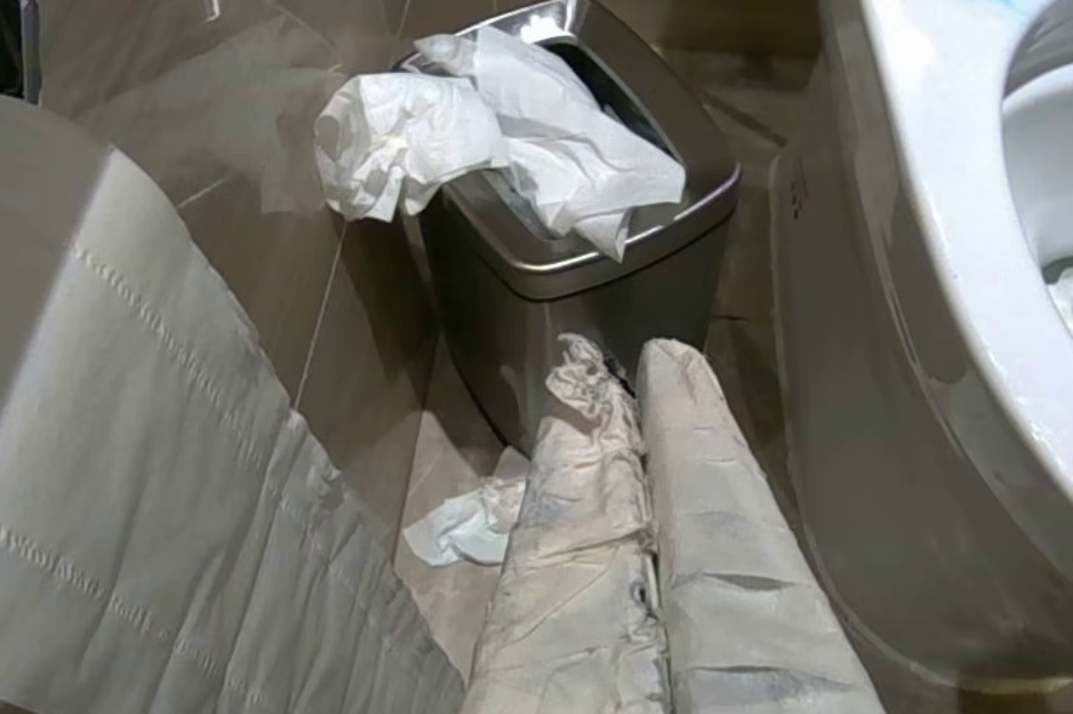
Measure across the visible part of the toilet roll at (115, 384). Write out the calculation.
Physical span ≈ 9.0 cm
Edges: (19, 706), (169, 204)
Apparent span = √((169 − 19)² + (706 − 204)²) = 524 px
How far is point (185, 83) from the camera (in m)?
0.350
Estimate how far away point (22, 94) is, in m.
0.160
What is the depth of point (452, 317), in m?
0.720
